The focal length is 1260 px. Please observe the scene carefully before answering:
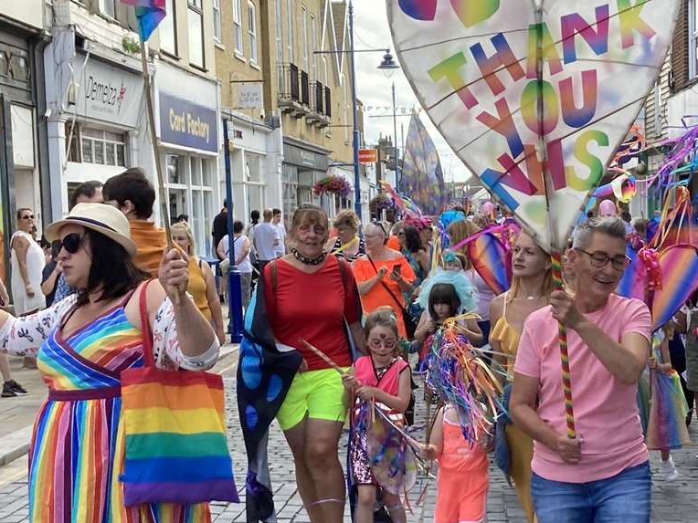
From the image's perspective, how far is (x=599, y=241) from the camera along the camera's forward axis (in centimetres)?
423

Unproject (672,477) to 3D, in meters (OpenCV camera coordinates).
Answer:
(2.20, 1.47, 8.33)

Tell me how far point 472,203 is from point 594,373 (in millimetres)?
11200

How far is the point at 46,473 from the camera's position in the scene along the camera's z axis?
3.91 meters

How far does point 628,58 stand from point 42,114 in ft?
55.6

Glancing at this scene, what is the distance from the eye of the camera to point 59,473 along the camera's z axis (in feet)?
12.8

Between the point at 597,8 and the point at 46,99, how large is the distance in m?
17.0

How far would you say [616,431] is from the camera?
4.16 m

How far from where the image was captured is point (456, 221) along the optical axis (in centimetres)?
980

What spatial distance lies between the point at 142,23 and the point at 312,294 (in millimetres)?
2560

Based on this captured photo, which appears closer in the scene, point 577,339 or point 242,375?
point 577,339

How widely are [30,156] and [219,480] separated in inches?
647

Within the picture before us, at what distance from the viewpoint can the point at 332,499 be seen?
6.07m

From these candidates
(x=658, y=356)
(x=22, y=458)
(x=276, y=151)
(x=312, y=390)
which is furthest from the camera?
(x=276, y=151)

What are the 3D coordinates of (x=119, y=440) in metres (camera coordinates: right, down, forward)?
(-0.71, 0.56, 3.92)

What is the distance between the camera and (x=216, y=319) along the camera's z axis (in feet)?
23.6

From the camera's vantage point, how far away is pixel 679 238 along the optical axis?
6.77 metres

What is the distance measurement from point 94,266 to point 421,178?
33.3ft

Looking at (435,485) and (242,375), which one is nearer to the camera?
(242,375)

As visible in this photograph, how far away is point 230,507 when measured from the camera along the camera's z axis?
791 cm

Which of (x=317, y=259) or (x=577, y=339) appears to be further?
(x=317, y=259)

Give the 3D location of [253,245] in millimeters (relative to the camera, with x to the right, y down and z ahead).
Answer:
(-1751, -278, 23367)

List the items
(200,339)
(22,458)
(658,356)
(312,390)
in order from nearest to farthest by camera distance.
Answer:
(200,339), (312,390), (658,356), (22,458)
